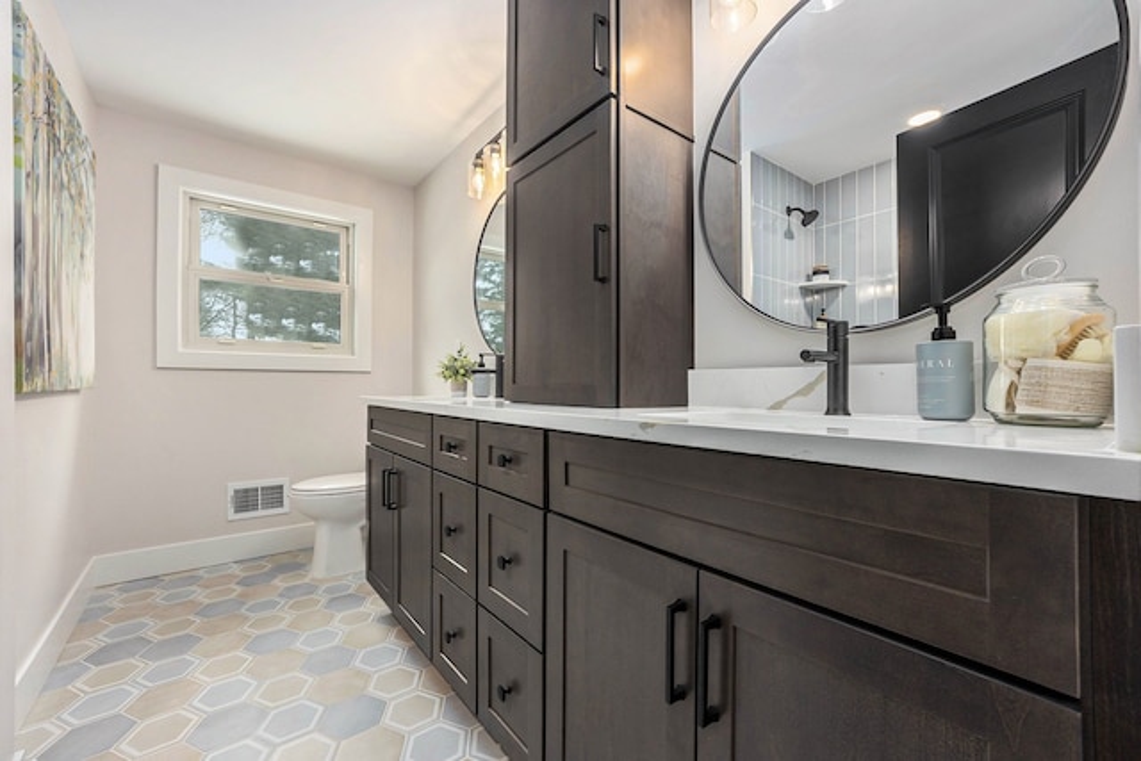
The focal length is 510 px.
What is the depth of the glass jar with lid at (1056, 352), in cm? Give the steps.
Edges: (1049, 256), (1049, 425)
Actual size ≈ 24.3 cm
Size in pixels = 425 − 256 = 169 px
Depth = focal length × actual size ÷ size in pixels = 510 × 24.3 ÷ 169 = 73.3 cm
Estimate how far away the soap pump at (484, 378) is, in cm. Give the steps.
Edges: (484, 352), (481, 398)
Actual size ≈ 19.6 cm
Size in pixels = √((484 − 481)² + (398 − 352)²) = 46 px
Depth = focal length × actual size ÷ size in pixels = 510 × 19.6 ÷ 46 = 217.3 cm
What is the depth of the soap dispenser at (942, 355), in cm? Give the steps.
Edges: (944, 303), (946, 421)
Actual size ≈ 20.0 cm
Size in pixels = √((946 − 944)² + (421 − 303)²) = 118 px
Depth = focal length × actual size ÷ size in pixels = 510 × 20.0 ÷ 118 = 86.4 cm
